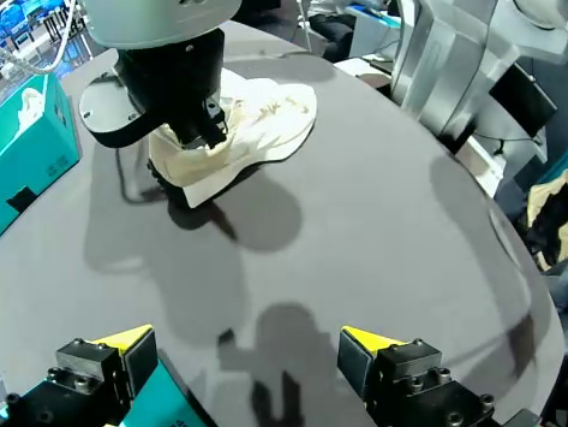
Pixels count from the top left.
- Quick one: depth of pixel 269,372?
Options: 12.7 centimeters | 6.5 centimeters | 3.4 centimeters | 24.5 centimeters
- 24.5 centimeters
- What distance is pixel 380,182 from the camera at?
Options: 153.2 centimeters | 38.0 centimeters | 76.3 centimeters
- 38.0 centimeters
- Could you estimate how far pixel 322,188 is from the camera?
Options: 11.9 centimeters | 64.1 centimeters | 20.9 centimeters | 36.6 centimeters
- 36.6 centimeters
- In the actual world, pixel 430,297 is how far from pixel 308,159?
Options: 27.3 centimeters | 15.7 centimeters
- 27.3 centimeters
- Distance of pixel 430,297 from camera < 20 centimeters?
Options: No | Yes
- No
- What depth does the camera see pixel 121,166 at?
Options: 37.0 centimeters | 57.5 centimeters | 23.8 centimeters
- 37.0 centimeters
